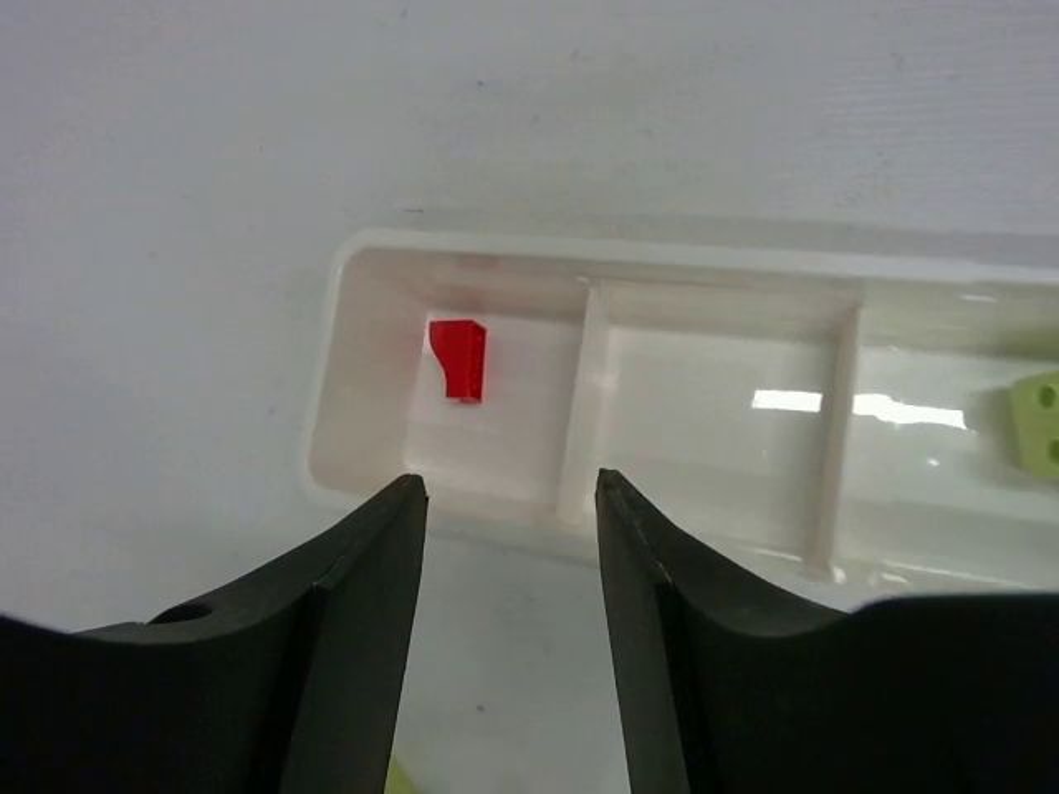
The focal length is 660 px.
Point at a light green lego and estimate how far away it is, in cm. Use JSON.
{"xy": [1035, 396], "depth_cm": 19.5}
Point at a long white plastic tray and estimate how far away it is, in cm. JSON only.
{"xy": [803, 404], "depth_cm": 23.7}
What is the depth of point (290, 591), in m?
0.082
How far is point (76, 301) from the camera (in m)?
0.351
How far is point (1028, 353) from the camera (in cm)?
21.7
